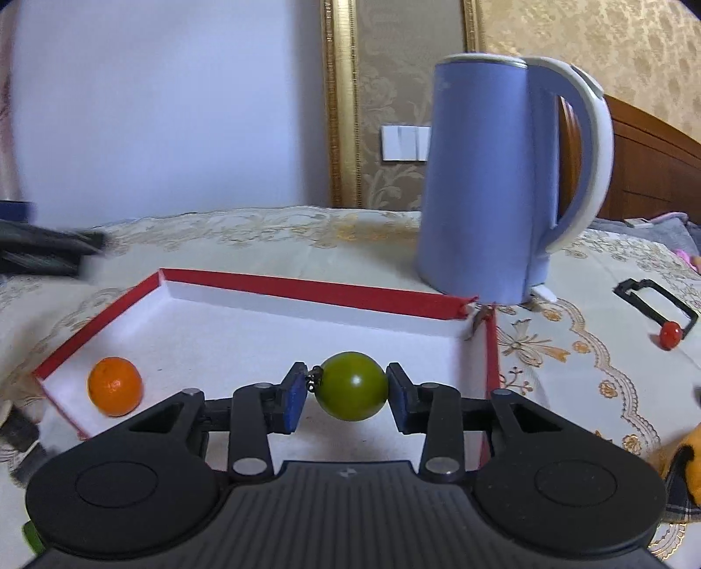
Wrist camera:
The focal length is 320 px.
Taking depth into account, what's the distance between pixel (x=570, y=224) and pixel (x=145, y=49) (centimetres)?
=> 110.3
Taking depth into account, what's the distance between pixel (x=295, y=113) and pixel (x=345, y=380) (centimetres)?
=> 84.9
Taking depth into account, what's the distance between pixel (x=228, y=265) and pixel (x=80, y=167) (centimetres)?
=> 92.3
Is the distance from the camera to pixel (x=145, y=49) smaller than the distance from the camera to pixel (x=452, y=358)? Return a boolean.
=> False
What depth would a depth sensor at the camera report for pixel (x=345, y=380) (centimetres)?
=> 12.1
What's the camera depth reading for pixel (x=295, y=113) (centimetres)?
=> 78.3
which of pixel (x=80, y=167) and pixel (x=570, y=224) does the camera see from farther away
=> pixel (x=80, y=167)
Give me the range from the camera to pixel (x=228, y=265). Report lengths in centimetres.
=> 39.3
